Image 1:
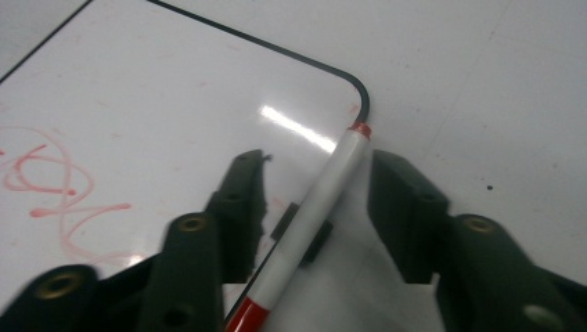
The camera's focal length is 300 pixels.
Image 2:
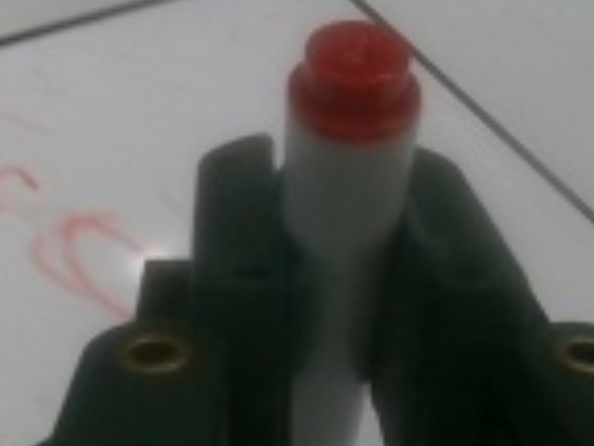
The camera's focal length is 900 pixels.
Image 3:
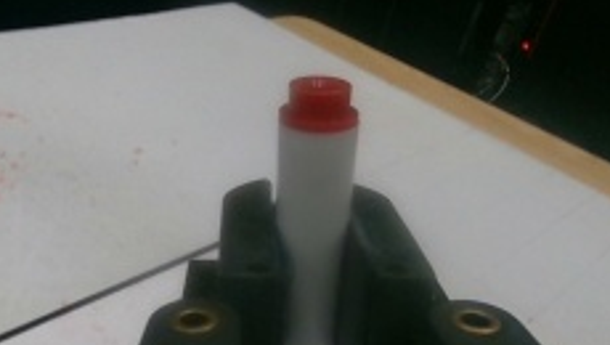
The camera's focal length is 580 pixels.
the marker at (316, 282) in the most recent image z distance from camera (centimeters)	8.9
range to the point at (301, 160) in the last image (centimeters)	8.4
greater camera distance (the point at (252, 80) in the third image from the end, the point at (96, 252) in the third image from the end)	point at (252, 80) in the third image from the end
